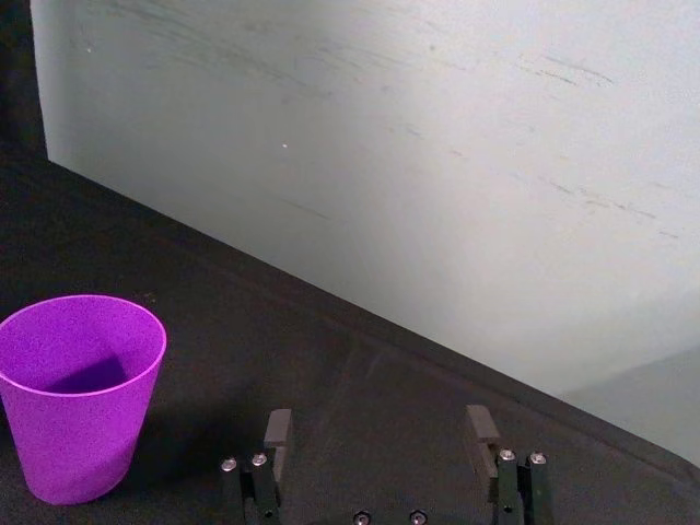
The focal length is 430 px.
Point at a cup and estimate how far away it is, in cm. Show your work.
Location: (81, 356)
Edges: (83, 295), (83, 501)
Size in the image = 501 - 295 = 206 px
True size: about 10.2 cm
Depth = focal length * true size / size in the image = 430 * 10.2 / 206 = 21.3 cm
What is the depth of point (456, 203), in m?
0.66
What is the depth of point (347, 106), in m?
0.66
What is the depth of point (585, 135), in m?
0.57
